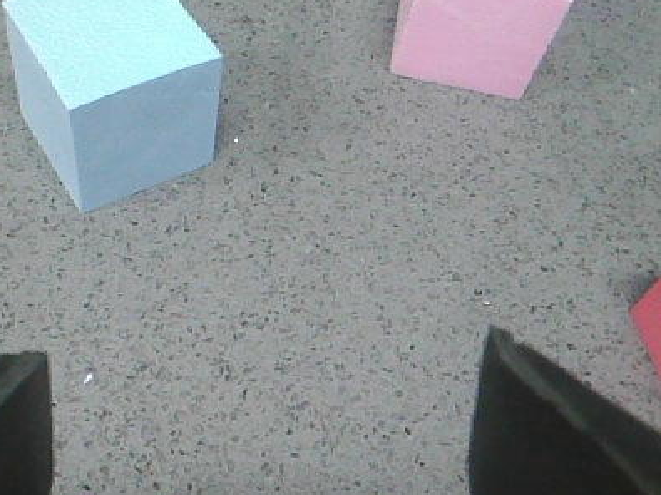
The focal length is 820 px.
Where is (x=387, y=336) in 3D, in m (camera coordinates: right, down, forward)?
(0.021, 0.033, 0.308)

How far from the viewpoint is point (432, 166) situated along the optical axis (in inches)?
14.11

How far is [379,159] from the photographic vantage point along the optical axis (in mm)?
355

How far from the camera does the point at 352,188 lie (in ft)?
1.13

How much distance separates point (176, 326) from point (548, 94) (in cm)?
21.3

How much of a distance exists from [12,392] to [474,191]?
0.28m

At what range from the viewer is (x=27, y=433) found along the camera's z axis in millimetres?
100

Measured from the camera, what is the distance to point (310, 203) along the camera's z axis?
33.6 centimetres

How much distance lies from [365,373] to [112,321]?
9.2cm

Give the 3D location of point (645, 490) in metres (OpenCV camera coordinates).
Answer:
(0.029, 0.022, 0.080)

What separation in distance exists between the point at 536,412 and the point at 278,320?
8.22 inches

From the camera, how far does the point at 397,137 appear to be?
0.36 m

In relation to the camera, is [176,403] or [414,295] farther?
[414,295]

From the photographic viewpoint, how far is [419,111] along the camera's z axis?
14.78 inches

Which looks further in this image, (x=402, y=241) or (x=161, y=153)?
(x=402, y=241)

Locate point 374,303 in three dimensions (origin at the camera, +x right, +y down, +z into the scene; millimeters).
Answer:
(16, 21, 315)

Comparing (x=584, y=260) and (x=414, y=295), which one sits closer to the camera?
(x=414, y=295)

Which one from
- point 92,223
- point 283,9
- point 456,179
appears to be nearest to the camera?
point 92,223

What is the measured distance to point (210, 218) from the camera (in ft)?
1.06

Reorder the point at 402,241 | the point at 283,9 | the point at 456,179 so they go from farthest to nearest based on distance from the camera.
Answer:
1. the point at 283,9
2. the point at 456,179
3. the point at 402,241

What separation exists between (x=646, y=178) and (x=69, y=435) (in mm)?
266

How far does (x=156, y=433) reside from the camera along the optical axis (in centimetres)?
27.2

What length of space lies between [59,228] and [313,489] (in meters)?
0.14
